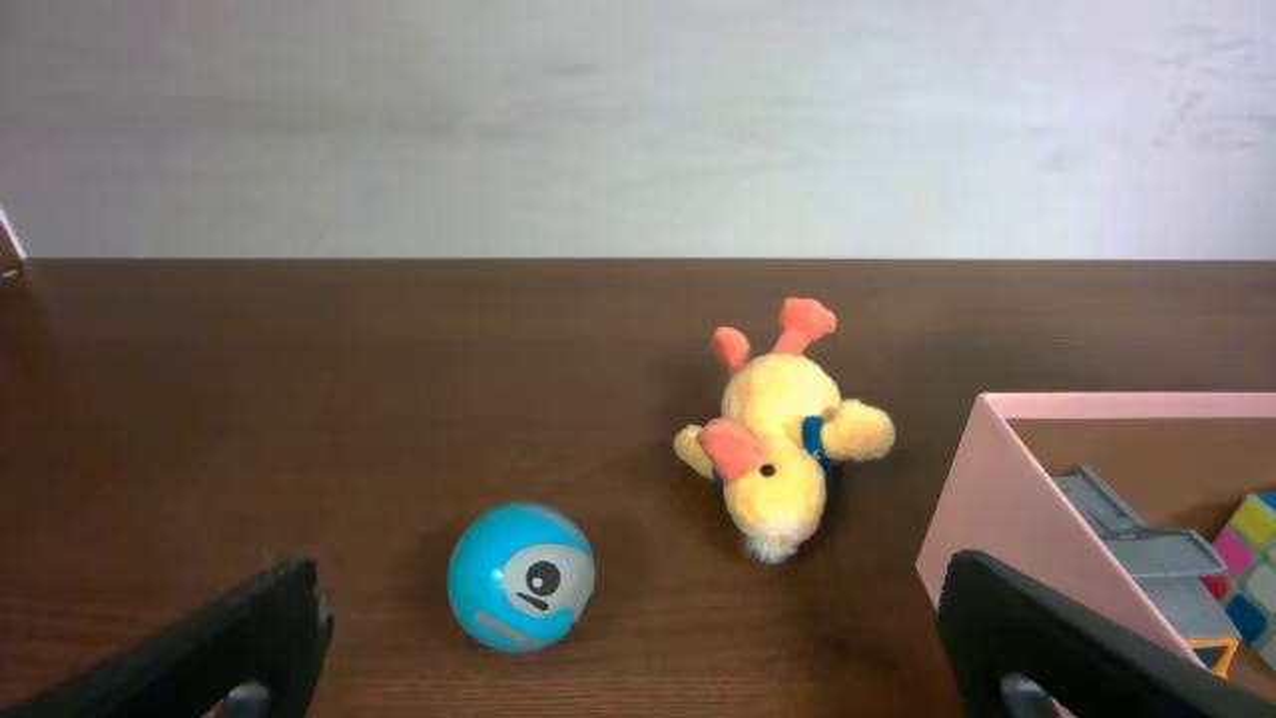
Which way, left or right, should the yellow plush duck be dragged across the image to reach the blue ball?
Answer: Left.
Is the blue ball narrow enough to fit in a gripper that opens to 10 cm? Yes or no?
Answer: Yes.
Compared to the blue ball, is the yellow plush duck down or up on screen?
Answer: Up.
